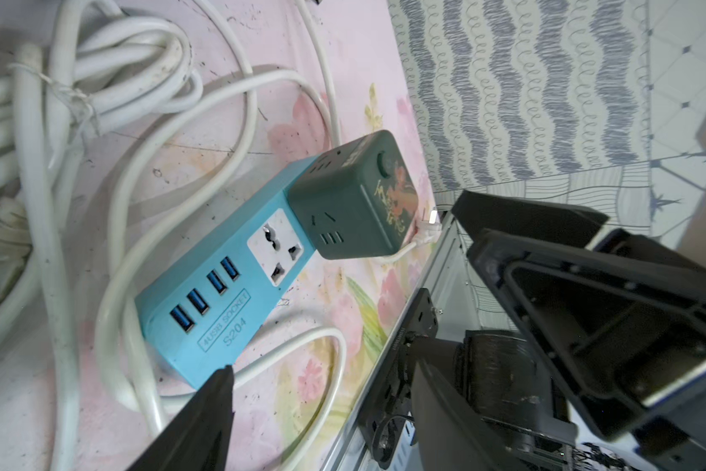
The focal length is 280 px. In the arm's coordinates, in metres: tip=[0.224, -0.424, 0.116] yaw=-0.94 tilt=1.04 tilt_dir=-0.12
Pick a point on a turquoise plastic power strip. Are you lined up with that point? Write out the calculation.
Turquoise plastic power strip: at (208, 303)
Spot straight below the gripper: (217, 354)
Gap right in the picture ≈ -0.008 m
Gap up in the picture ≈ 0.023 m
Picture right, in the arm's axes = (cos(yaw), sin(yaw)) = (cos(-0.94), sin(-0.94)) = (0.590, -0.808)
Picture up, in the arm's axes = (-sin(yaw), cos(yaw)) = (0.808, 0.590)
Move = gap right × picture right + gap up × picture up = -0.008 × (0.590, -0.808) + 0.023 × (0.808, 0.590) = (0.014, 0.020) m
Target = tip + move = (0.224, -0.424) + (0.014, 0.020) = (0.238, -0.404) m
Length of the move = √(0.014² + 0.020²) = 0.024 m
Lined up (within 0.02 m)? 0.024 ≥ 0.02, so no
